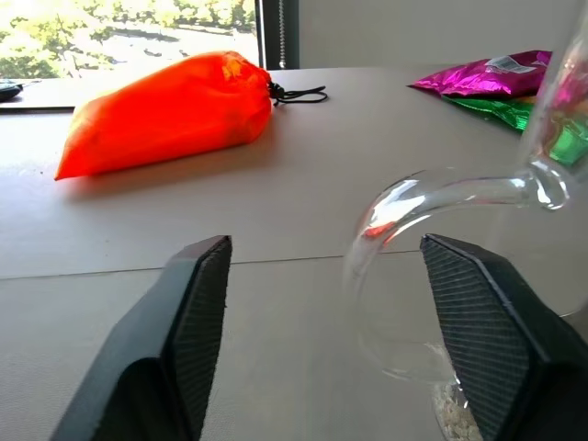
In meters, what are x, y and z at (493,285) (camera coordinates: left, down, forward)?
(-0.038, 0.012, 0.069)

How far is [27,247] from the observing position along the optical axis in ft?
0.697

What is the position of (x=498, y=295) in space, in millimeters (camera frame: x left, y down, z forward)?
(-38, 14, 67)

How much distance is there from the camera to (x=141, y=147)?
0.908 ft

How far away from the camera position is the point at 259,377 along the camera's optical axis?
0.456 ft

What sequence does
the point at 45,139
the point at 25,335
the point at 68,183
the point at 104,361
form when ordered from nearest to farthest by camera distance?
the point at 104,361, the point at 25,335, the point at 68,183, the point at 45,139

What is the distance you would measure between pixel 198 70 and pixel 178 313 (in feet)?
0.918

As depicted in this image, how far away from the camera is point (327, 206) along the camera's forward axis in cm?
23.4

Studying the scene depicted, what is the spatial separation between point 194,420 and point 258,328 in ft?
0.297

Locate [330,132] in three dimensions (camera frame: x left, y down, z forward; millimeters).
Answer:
(-34, -84, 340)

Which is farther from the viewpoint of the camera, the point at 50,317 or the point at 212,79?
the point at 212,79

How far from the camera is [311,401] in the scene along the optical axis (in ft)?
0.425

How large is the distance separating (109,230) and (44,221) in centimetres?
5.0

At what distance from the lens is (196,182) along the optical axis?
27.1 cm

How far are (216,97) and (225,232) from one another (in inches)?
5.20

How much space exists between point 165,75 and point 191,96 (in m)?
0.029

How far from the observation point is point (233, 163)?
11.60 inches

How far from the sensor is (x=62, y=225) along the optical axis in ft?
0.757

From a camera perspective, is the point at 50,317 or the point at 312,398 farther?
the point at 50,317

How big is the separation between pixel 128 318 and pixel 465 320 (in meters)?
0.068

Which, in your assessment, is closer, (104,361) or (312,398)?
(104,361)

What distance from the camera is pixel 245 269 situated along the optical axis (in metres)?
0.191

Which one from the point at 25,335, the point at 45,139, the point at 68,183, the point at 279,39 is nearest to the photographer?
the point at 25,335
